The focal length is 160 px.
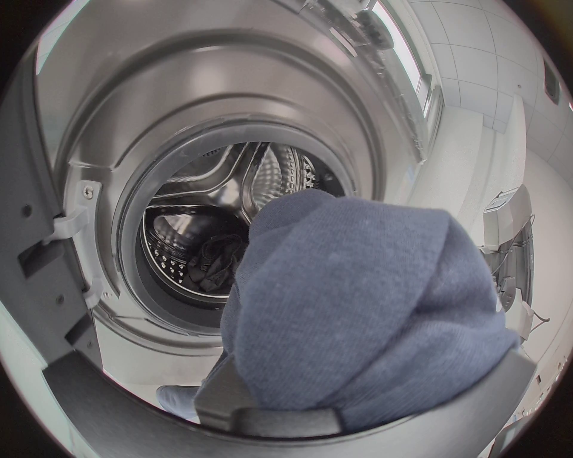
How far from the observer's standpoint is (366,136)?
16.6 centimetres

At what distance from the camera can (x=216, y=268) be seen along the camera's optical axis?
1.023 feet

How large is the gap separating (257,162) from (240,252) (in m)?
0.243

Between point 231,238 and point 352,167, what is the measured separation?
295 millimetres

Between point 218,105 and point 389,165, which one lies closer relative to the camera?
point 218,105

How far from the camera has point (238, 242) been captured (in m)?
0.364

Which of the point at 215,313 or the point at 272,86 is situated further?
the point at 215,313

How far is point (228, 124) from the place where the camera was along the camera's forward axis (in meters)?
0.096

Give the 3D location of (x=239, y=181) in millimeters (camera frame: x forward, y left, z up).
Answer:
(390, 122, 122)

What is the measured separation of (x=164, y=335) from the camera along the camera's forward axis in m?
0.160

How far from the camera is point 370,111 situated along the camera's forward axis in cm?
14.5

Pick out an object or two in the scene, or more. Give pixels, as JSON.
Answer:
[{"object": "navy garment", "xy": [358, 298]}]

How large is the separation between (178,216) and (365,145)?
0.440 metres

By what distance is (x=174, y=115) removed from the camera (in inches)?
3.06

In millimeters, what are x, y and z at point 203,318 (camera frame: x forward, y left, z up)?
(212, 135, -149)

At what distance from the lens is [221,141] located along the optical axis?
10.0 centimetres

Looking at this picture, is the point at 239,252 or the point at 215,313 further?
the point at 239,252

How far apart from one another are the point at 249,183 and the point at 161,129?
336mm
